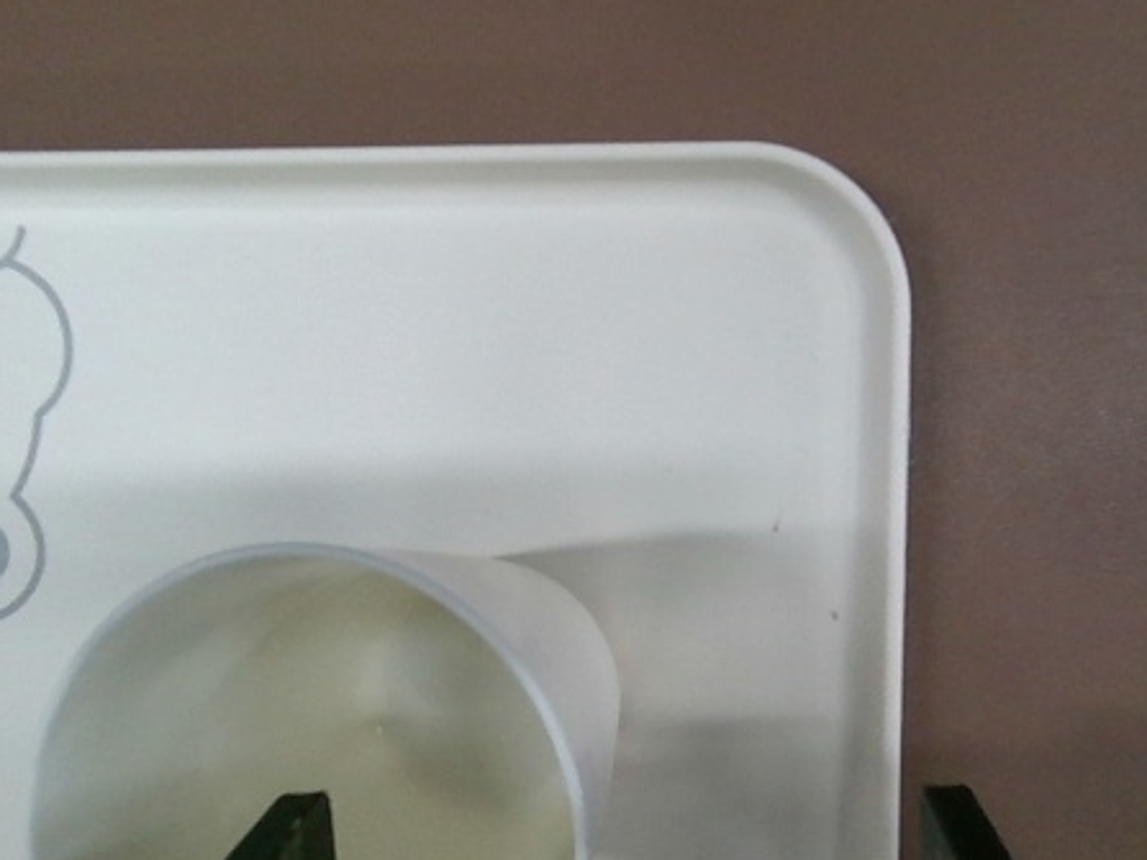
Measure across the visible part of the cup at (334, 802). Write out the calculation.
True size ≈ 7.6 cm
Edge pixels: (36, 777), (596, 824)
Apparent size = sqrt((596 - 36)^2 + (824 - 777)^2) = 562 px
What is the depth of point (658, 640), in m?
0.207
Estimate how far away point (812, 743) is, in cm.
20.3
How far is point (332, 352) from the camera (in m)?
0.216
